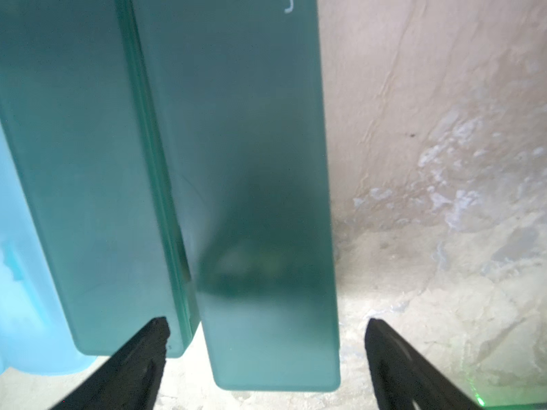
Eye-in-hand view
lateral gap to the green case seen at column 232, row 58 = 1.4 centimetres left
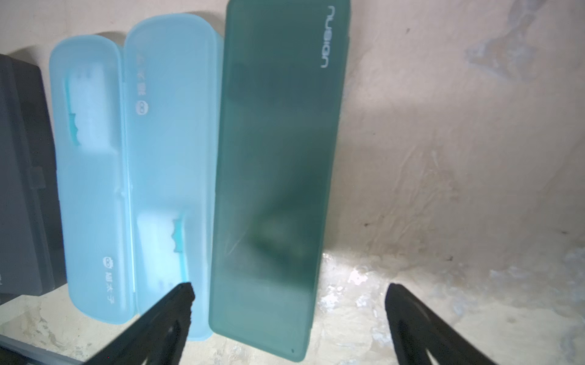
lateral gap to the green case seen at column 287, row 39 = 0.2 centimetres left
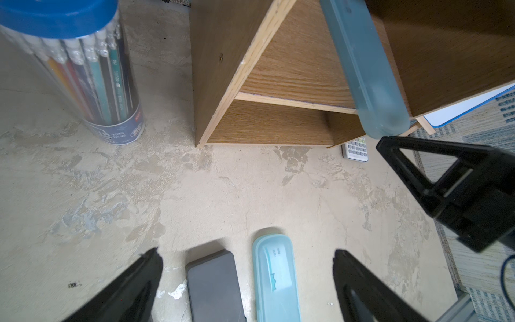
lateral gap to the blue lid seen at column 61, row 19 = 9.8 centimetres left
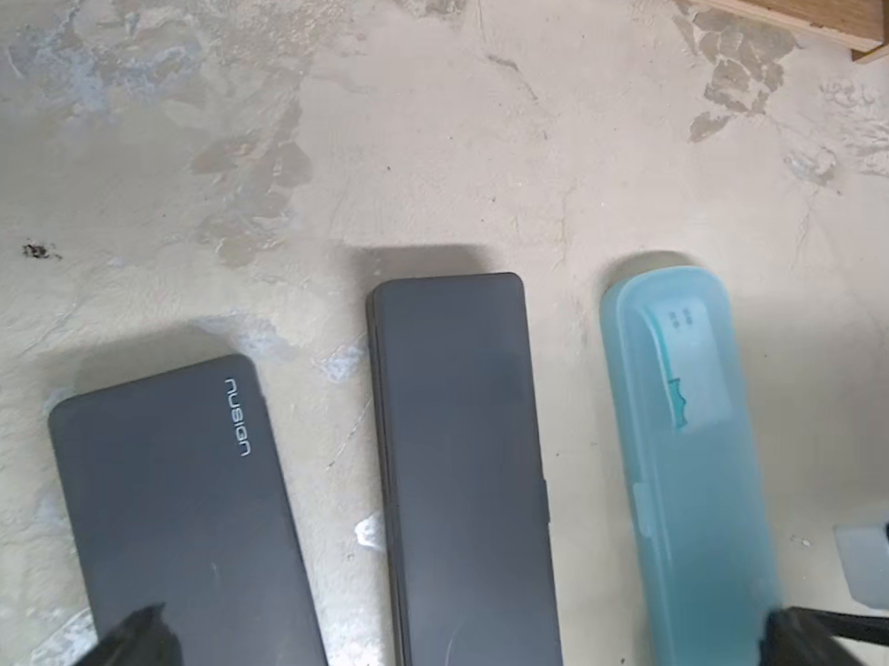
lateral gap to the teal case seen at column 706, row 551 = 11.5 centimetres right
